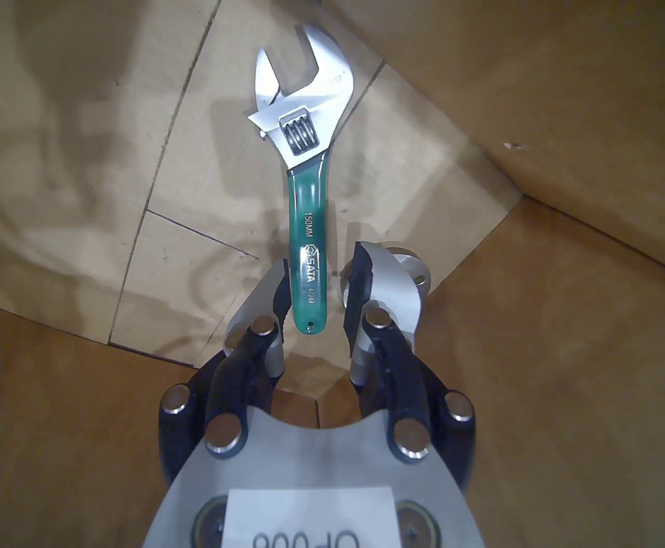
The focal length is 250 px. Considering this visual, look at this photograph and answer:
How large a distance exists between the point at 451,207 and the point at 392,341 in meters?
0.094

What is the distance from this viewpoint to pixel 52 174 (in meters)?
0.107

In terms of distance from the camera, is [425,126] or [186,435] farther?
[425,126]

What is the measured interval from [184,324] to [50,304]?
0.258 feet

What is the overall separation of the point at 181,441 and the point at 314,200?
98 millimetres

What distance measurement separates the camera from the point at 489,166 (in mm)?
124

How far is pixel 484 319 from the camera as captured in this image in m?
0.130

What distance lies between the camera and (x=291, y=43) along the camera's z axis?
0.298 feet

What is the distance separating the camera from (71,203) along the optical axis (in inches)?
4.54

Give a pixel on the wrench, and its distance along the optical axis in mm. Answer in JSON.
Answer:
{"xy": [306, 206], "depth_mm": 117}

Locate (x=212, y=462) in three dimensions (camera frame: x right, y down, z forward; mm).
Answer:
(-23, 43, 54)

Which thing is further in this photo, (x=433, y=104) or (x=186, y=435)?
(x=433, y=104)

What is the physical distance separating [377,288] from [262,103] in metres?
0.089

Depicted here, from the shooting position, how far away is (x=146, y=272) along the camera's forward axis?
0.141 m

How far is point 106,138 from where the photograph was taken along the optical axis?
102mm

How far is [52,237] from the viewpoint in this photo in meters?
0.123

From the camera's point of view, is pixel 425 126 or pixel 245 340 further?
pixel 425 126

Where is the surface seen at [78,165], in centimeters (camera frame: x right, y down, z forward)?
(-10.8, -4.7, 10.7)
